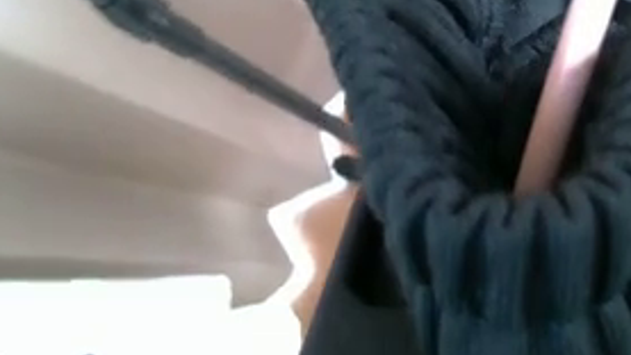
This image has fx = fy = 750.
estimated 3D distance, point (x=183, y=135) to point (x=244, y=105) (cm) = 11.1
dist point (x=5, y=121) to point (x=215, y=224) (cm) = 38.1
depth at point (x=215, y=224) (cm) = 106.0
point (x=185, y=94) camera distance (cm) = 87.8
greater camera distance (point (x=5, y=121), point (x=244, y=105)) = point (x=244, y=105)
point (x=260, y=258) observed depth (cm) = 116.2
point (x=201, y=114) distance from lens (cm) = 91.6
